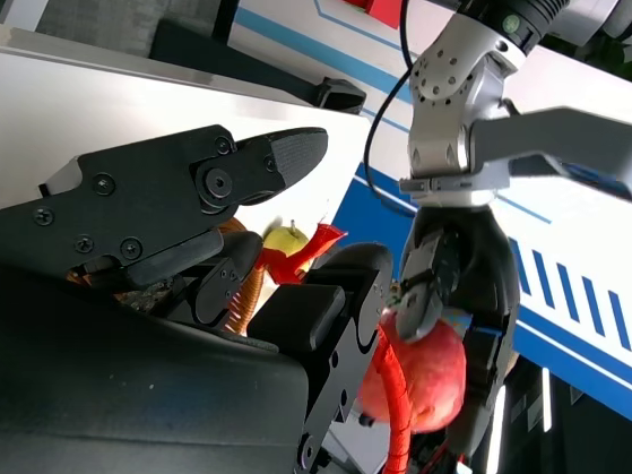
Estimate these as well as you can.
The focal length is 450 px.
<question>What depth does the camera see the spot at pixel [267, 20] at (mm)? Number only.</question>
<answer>1270</answer>
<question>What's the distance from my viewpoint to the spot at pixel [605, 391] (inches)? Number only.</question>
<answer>46.4</answer>
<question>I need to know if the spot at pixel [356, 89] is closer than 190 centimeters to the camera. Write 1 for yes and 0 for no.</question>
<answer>1</answer>
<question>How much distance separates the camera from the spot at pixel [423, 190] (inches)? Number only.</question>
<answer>12.9</answer>
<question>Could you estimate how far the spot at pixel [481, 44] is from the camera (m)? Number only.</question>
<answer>0.289</answer>
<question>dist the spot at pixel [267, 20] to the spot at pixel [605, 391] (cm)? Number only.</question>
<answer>137.7</answer>
